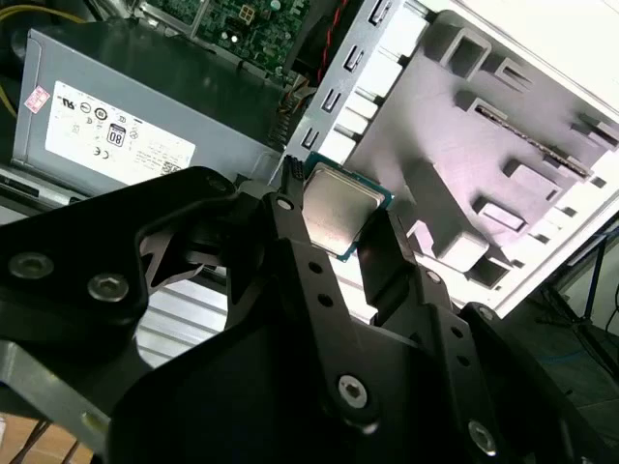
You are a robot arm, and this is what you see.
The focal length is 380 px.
Query: Distance of the point at (x=365, y=256) from the lens?
A. 156mm
B. 106mm
Result: A
Query: What depth does the camera see the point at (x=576, y=55) at?
A. 181mm
B. 331mm
Result: B
Query: Is the point at (x=559, y=163) more in the foreground than the point at (x=309, y=345)?
A. No
B. Yes
Result: A
Query: Depth-wise, how much farther is the point at (x=412, y=354) than the point at (x=268, y=387)?
A. 22mm
B. 5mm
C. 48mm
D. 10mm
Result: A
Query: Let me know the depth of the point at (x=138, y=236).
A. 9mm
B. 19mm
C. 81mm
D. 39mm
Result: C
Query: Distance of the point at (x=412, y=354) relative to the point at (x=559, y=163)?
A. 597mm
B. 1005mm
C. 354mm
Result: C
